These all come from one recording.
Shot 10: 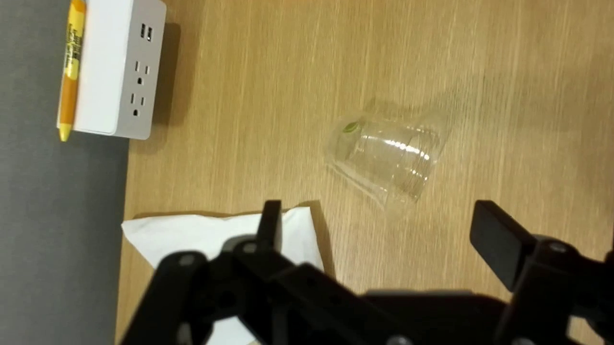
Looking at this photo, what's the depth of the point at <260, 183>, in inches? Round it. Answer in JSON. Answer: {"estimate_in": 15}
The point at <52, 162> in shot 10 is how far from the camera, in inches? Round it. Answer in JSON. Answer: {"estimate_in": 17}
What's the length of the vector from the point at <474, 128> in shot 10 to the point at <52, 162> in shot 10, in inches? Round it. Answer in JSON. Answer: {"estimate_in": 19}
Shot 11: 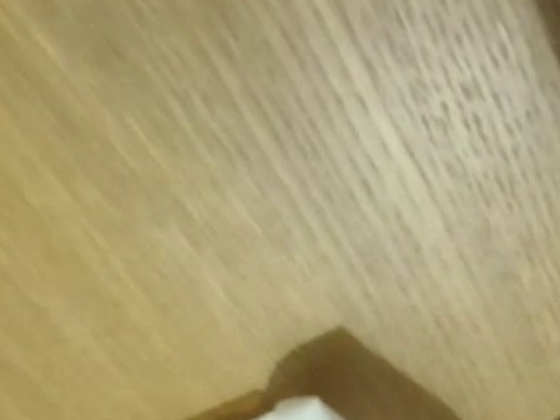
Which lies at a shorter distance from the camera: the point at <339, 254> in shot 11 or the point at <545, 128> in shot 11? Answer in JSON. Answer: {"estimate": "point at <545, 128> in shot 11"}
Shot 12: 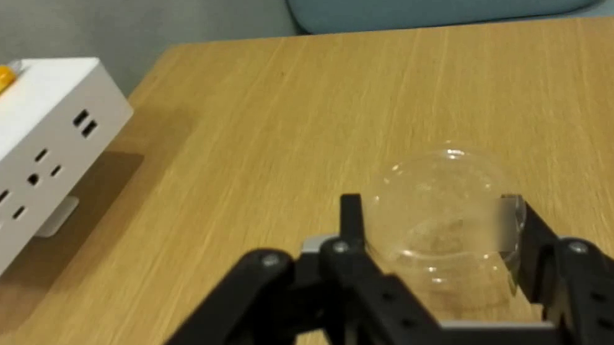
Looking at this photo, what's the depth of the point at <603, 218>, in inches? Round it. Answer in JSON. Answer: {"estimate_in": 9}
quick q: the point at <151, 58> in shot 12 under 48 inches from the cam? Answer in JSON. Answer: {"estimate": true}
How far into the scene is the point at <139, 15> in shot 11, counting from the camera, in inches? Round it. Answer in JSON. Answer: {"estimate_in": 7}
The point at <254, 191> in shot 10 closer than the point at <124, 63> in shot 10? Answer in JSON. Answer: {"estimate": false}
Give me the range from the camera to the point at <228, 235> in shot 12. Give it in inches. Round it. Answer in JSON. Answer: {"estimate_in": 11}
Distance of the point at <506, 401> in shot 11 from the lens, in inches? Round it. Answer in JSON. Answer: {"estimate_in": 8}
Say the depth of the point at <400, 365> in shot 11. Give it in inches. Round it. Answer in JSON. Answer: {"estimate_in": 8}
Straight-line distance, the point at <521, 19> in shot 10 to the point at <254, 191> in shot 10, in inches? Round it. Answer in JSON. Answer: {"estimate_in": 12}
